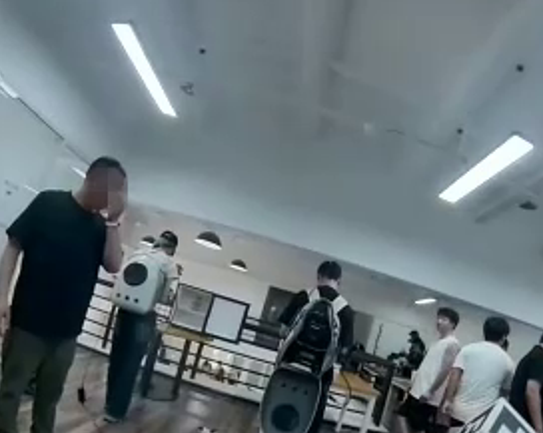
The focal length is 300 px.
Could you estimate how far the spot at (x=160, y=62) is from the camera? 373.3 cm
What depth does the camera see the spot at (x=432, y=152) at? 340.6 cm
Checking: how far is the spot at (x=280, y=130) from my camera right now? 437.5 cm
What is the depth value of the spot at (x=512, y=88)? 221.4 cm
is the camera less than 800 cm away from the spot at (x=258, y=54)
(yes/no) Yes
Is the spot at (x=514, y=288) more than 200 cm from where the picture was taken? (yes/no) Yes
